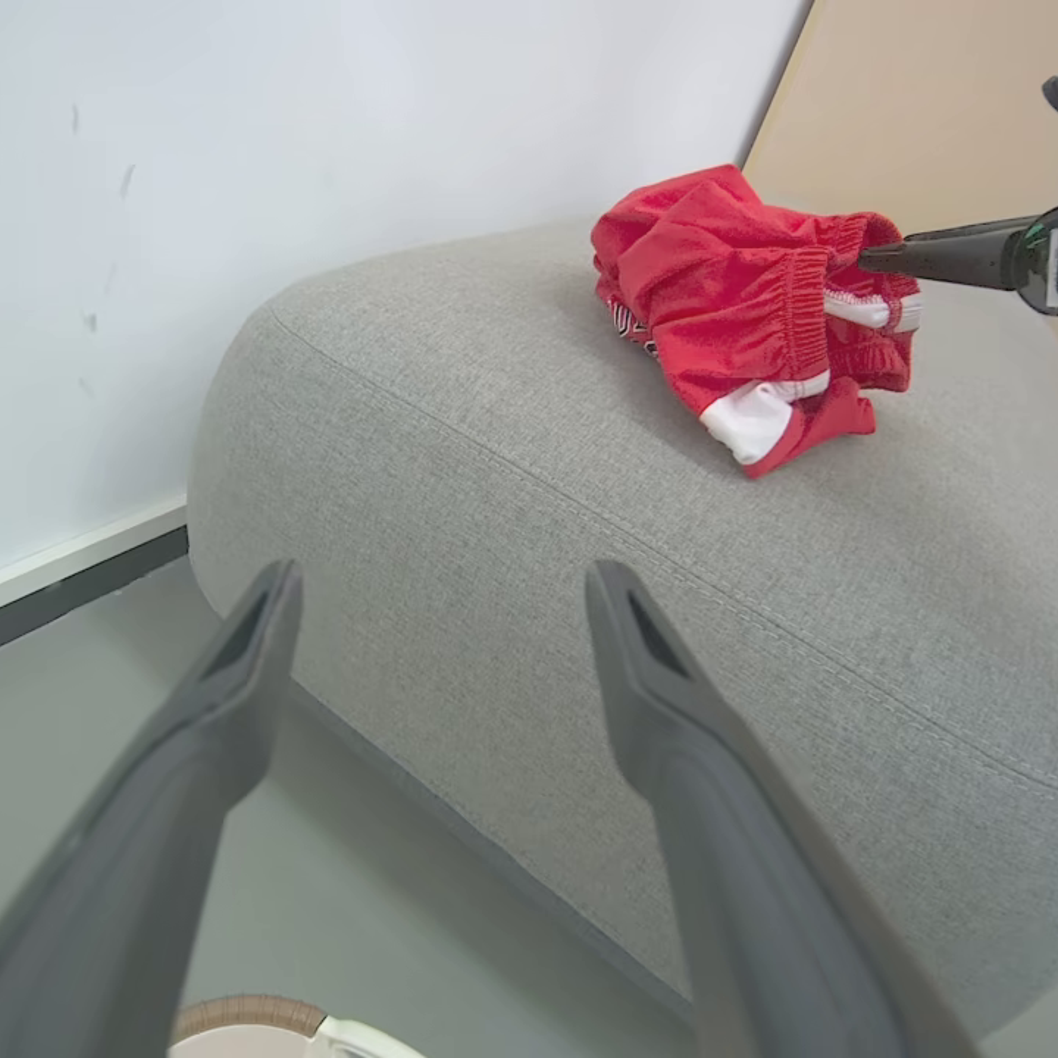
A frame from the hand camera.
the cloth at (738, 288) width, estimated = 17 centimetres
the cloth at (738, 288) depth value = 35 centimetres
